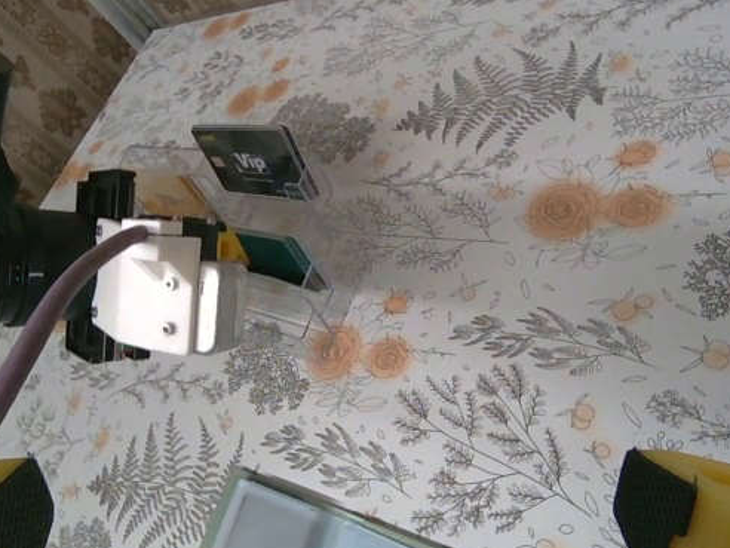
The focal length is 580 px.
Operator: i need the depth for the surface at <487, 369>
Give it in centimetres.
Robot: about 34.0cm
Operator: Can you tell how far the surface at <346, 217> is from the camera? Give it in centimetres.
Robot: about 44.8cm
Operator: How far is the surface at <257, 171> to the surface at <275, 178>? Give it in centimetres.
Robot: about 1.4cm
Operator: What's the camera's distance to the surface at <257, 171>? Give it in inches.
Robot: about 14.7in
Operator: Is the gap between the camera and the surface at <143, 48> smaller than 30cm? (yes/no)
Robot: no
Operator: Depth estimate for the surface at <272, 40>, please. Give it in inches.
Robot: about 24.9in
